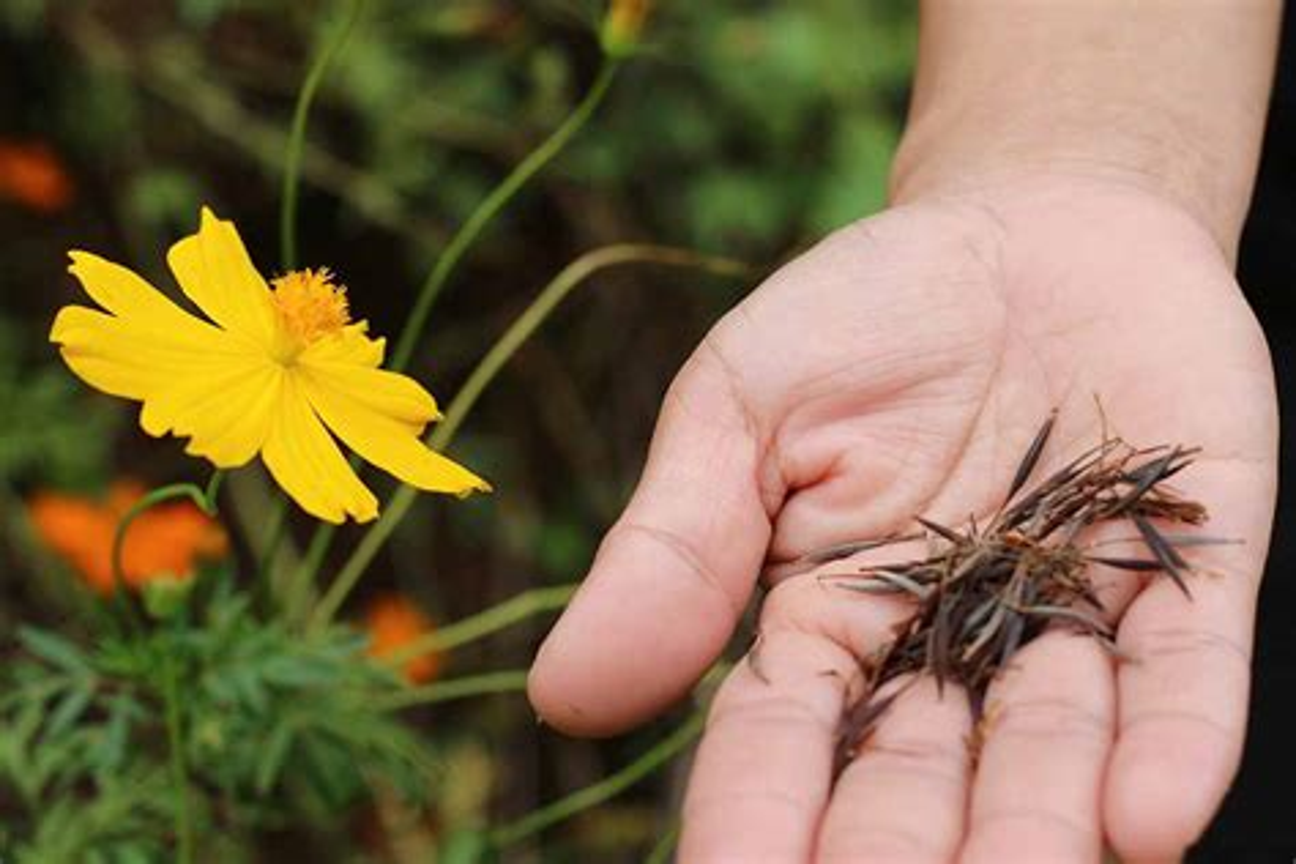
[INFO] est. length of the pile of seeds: 0.061 metres
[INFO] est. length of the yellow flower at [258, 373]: 0.063 metres
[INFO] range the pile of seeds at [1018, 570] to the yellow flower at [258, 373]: 0.108 metres
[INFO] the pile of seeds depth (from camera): 0.443 metres
